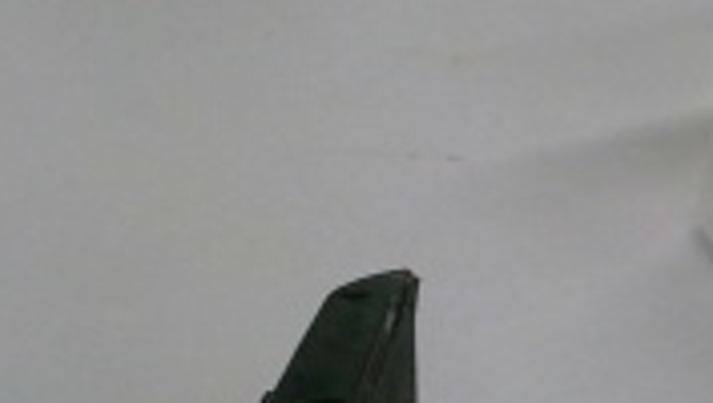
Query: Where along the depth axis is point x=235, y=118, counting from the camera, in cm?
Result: Approximately 31.6 cm.
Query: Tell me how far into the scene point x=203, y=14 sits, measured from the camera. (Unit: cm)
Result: Roughly 37.8 cm from the viewpoint.
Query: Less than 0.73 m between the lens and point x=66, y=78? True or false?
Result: true
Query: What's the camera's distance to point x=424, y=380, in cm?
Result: It's roughly 22.2 cm from the lens.
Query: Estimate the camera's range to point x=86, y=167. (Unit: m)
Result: Depth: 0.290 m.
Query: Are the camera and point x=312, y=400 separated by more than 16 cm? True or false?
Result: false
